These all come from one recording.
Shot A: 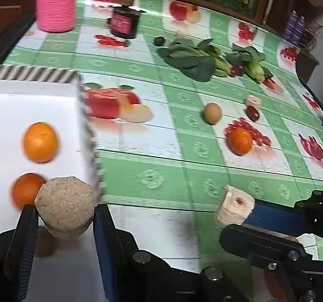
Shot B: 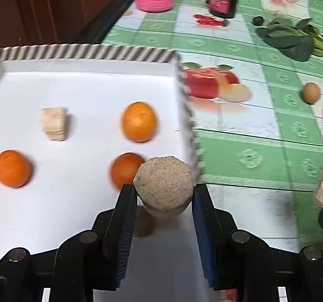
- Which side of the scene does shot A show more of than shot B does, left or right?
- Right.
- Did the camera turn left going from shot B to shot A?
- No.
